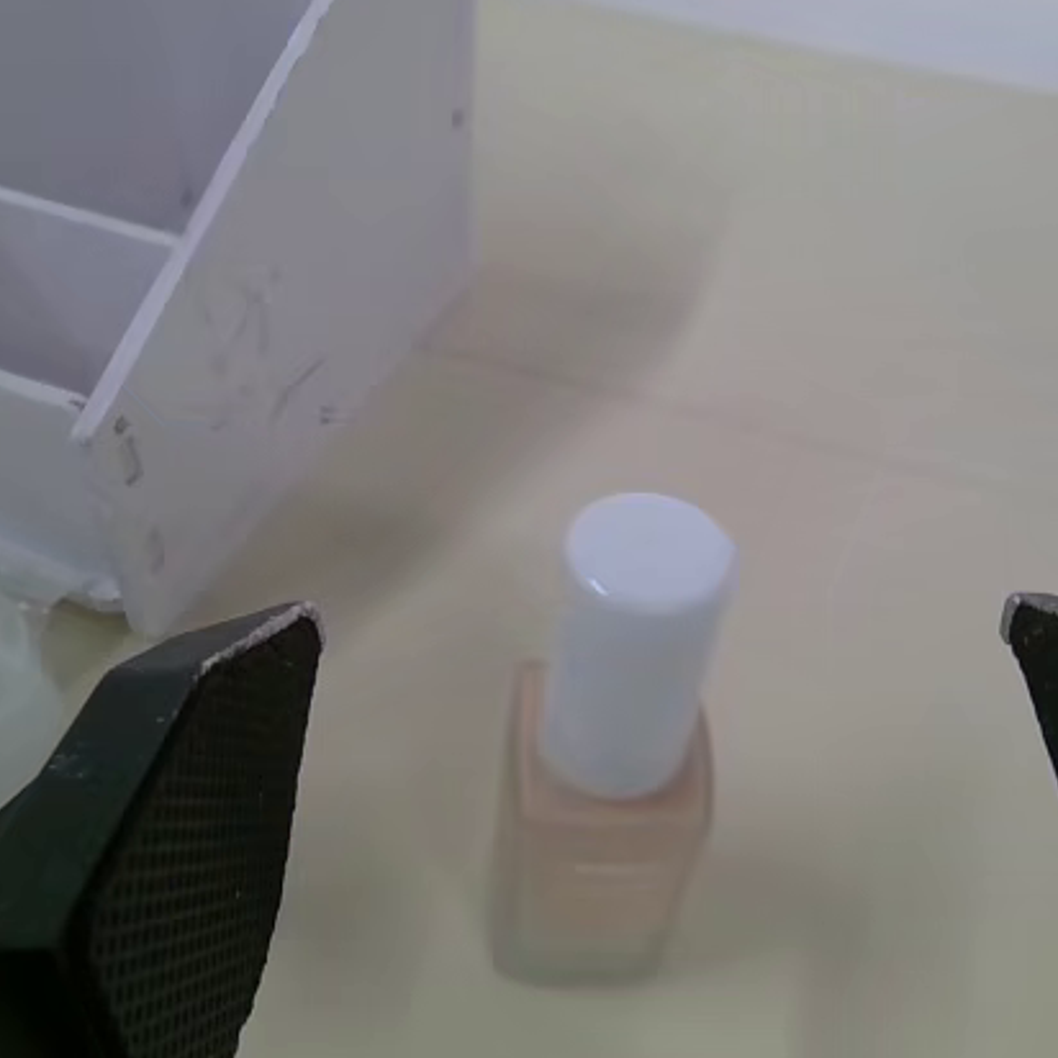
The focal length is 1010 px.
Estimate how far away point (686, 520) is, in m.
0.14
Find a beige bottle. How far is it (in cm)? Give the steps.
Pixel: (607, 787)
Edge pixels: (509, 728), (710, 750)
Size in the image = sqrt((710 - 509)**2 + (750 - 728)**2) = 202 px
Real size ~ 3.3 cm
Distance = focal length * real size / size in the image = 1010 * 3.3 / 202 = 16.5 cm
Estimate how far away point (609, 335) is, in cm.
36.3
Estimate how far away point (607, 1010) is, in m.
0.19
